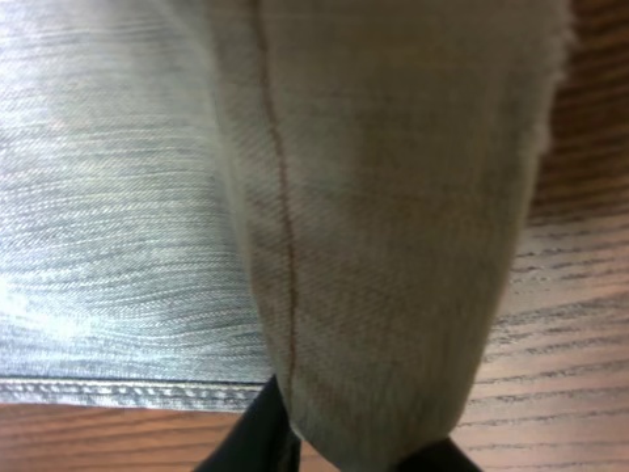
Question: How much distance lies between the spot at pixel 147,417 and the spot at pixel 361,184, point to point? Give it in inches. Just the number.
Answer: 4.4

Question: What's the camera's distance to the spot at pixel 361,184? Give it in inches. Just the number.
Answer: 2.5

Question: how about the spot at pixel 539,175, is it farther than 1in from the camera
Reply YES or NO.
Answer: YES.

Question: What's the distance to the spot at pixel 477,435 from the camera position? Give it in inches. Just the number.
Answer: 4.1

